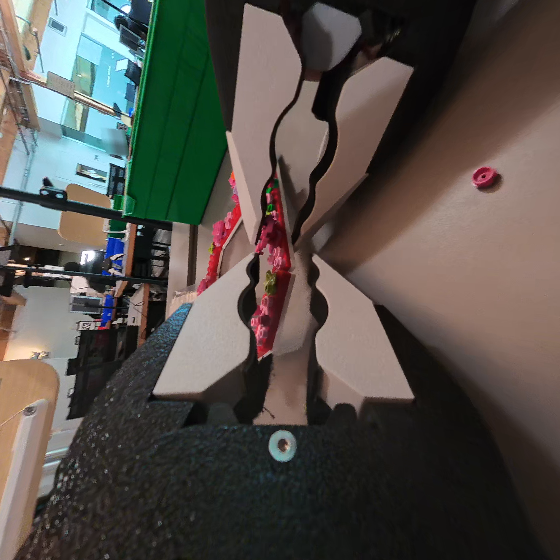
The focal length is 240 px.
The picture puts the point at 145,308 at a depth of 56 in.
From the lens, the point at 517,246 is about 3 in away.
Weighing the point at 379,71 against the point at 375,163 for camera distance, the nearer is the point at 379,71.
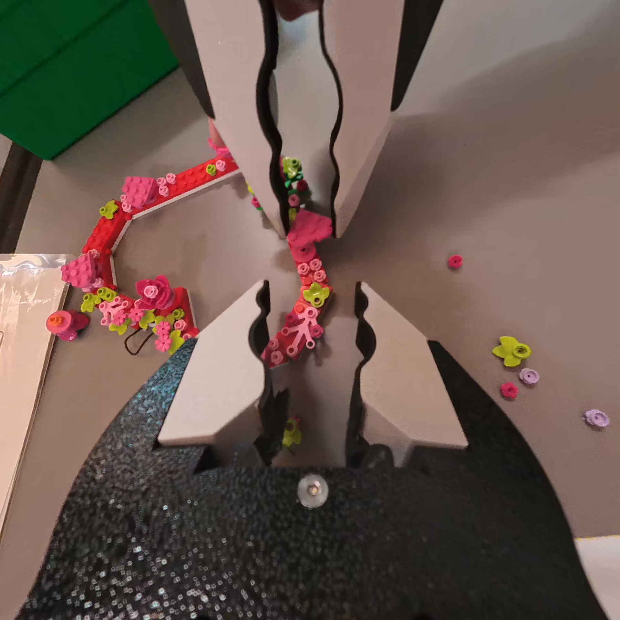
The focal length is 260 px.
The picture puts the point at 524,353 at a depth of 5 in.
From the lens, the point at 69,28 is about 7 in away.
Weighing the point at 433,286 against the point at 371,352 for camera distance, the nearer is the point at 371,352.
